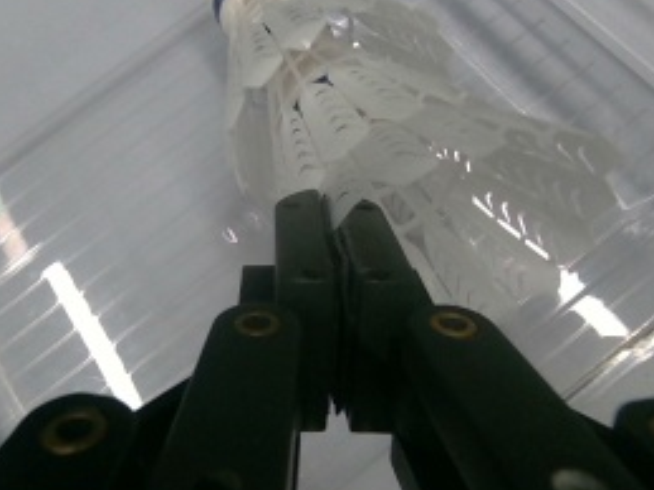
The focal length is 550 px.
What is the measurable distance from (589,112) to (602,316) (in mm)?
62

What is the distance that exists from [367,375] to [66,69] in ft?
0.562

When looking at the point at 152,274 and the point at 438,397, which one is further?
the point at 152,274

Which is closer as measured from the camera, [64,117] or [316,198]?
[316,198]

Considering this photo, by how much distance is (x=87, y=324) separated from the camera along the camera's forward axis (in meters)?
0.166

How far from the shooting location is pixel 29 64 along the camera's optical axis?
0.194 meters

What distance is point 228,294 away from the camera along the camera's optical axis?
16.5cm

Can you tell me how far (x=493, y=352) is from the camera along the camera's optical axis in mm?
71

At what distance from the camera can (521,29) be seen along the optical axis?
0.596 ft

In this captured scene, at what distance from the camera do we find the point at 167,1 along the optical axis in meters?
0.195

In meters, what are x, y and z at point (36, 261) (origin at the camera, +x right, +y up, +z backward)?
(-0.096, -0.005, -0.173)

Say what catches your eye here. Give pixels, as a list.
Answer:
- white feathered shuttlecock (352, 99)

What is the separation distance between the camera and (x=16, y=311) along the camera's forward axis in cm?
16.9

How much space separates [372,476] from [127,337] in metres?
0.082

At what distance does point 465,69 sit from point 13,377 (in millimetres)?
173

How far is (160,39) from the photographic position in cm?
19.1

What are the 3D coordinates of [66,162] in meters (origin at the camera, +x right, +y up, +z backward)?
(-0.090, 0.028, -0.181)

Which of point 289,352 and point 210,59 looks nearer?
point 289,352
